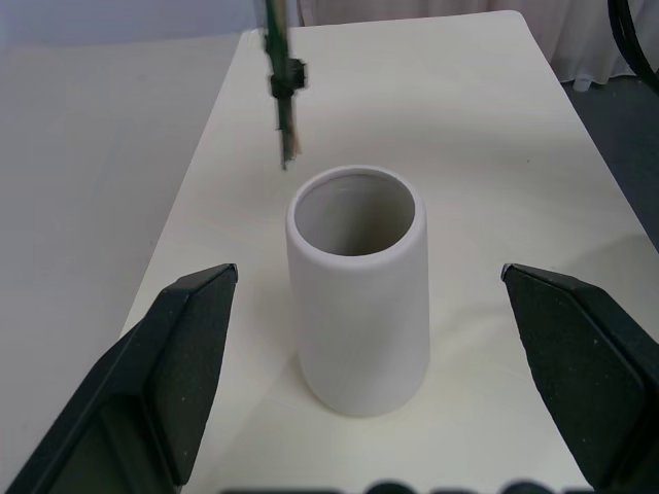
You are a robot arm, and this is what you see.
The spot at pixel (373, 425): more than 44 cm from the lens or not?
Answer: no
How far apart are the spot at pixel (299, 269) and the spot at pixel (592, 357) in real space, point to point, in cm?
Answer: 11.5
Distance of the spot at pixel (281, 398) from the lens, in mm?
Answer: 257
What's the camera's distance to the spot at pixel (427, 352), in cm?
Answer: 25.1
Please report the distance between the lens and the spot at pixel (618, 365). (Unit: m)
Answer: 0.063
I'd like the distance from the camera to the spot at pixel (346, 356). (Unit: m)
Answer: 0.198
